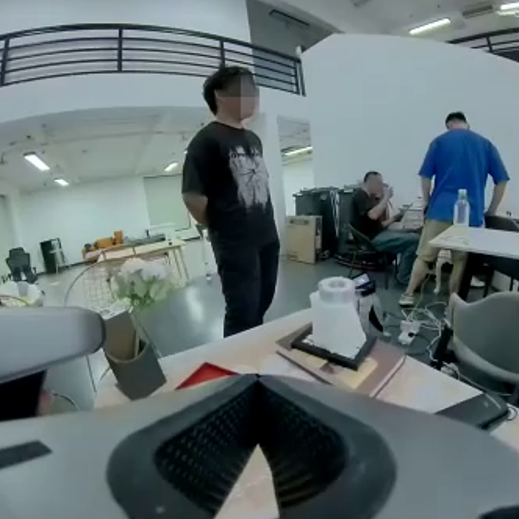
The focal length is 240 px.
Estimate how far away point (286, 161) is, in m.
5.148
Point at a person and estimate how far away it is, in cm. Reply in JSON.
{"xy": [235, 216], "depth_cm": 101.2}
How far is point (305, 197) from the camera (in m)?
3.265
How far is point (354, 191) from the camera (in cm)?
262.0
